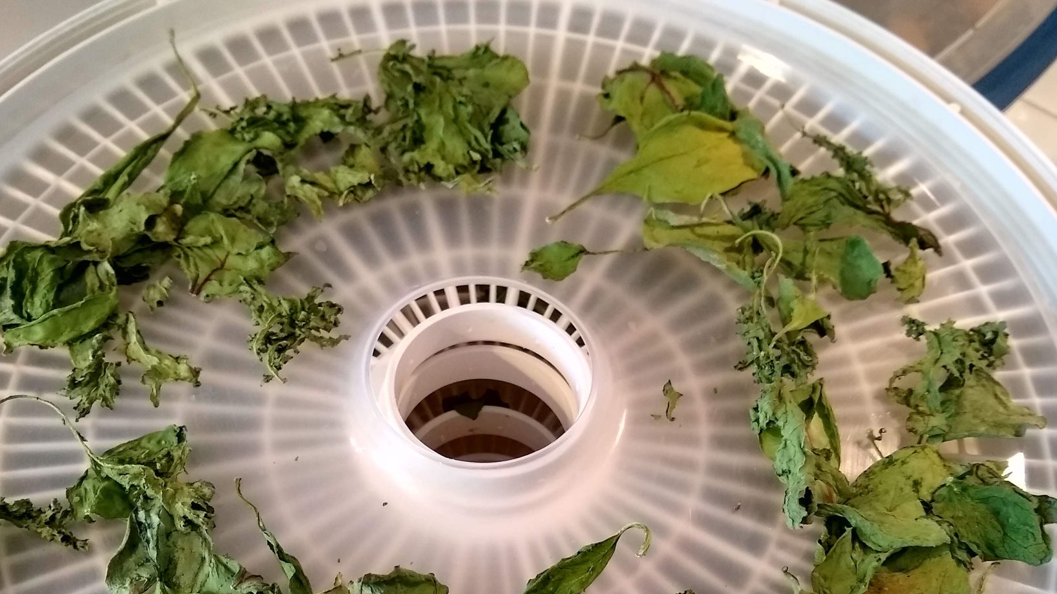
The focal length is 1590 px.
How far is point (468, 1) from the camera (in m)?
0.492
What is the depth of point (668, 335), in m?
0.450
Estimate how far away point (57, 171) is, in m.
0.469
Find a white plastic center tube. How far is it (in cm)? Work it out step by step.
Position in the image: (483, 360)
Edges: (371, 376), (589, 370)
Size in pixels = √((589 − 371)² + (376 − 370)²) = 218 px
Actual size ≈ 6.2 cm
Distance from the camera = focal length × actual size ÷ size in pixels = 1590 × 6.2 ÷ 218 = 45.2 cm
